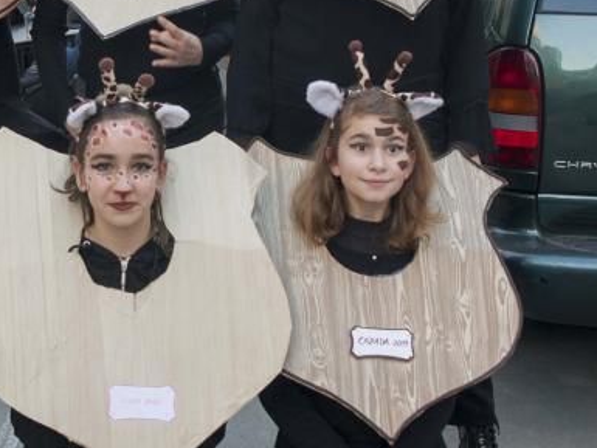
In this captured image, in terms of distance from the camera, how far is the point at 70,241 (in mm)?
2502

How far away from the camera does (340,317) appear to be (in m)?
2.61

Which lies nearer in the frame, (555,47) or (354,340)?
(354,340)

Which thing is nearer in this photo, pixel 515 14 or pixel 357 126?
pixel 357 126

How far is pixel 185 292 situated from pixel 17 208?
1.32ft

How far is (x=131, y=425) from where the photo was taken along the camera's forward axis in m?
2.37

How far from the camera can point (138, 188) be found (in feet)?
7.93

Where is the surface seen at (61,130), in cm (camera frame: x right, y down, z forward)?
(-61, -24, 307)

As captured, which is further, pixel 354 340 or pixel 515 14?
pixel 515 14

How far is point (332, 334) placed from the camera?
258 cm

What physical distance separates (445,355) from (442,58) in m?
0.80

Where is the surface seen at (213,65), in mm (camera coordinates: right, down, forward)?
(-227, -421, 3201)

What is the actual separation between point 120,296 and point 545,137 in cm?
135

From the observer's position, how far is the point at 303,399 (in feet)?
8.94

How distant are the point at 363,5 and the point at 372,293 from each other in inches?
29.1

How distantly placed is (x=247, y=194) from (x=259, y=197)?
4.6 inches

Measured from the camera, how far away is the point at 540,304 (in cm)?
334

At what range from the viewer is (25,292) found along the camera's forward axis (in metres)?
2.44

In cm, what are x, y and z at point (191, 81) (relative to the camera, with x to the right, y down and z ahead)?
(-28, -37, 315)

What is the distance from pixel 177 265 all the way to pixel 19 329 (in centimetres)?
35

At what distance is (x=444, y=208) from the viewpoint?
275 centimetres
